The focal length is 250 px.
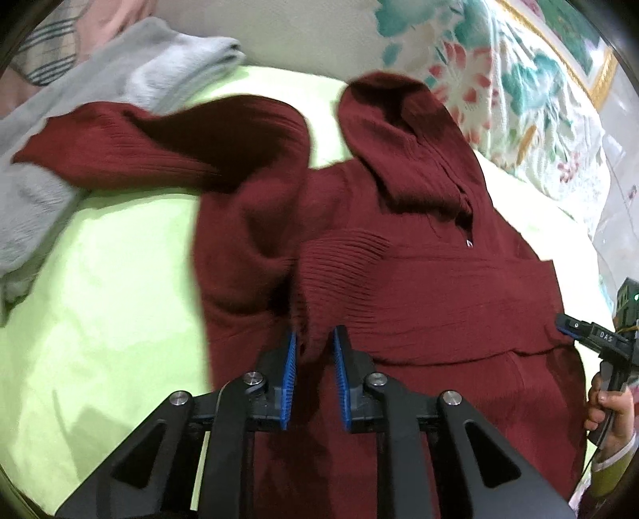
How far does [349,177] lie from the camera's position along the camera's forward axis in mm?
214

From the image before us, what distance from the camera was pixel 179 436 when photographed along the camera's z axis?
0.158ft

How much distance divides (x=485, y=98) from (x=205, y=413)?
568mm

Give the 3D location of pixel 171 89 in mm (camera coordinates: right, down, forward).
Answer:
(-164, -207, 193)

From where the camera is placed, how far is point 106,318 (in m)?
0.105

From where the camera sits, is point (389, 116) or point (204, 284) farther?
point (389, 116)

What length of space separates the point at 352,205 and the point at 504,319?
17.6cm

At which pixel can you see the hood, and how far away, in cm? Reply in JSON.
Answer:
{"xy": [399, 136], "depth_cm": 26.4}

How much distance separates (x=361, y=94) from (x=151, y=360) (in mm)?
376

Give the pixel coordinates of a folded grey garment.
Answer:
[100, 92]

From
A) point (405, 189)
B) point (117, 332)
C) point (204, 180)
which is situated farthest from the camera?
point (405, 189)

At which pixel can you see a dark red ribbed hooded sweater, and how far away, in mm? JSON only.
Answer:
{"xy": [419, 304], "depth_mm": 158}

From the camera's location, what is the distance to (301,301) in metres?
0.121

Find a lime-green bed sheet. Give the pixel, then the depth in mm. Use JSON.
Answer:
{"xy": [112, 288], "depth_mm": 115}

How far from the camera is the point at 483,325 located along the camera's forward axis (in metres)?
0.163

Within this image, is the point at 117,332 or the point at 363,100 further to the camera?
the point at 363,100

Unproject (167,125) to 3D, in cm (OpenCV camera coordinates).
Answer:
(-11.4, -11.1, 14.4)

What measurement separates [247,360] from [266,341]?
0.051ft

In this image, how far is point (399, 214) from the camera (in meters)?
0.213

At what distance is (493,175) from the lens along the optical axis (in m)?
0.361

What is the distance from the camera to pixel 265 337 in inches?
5.19
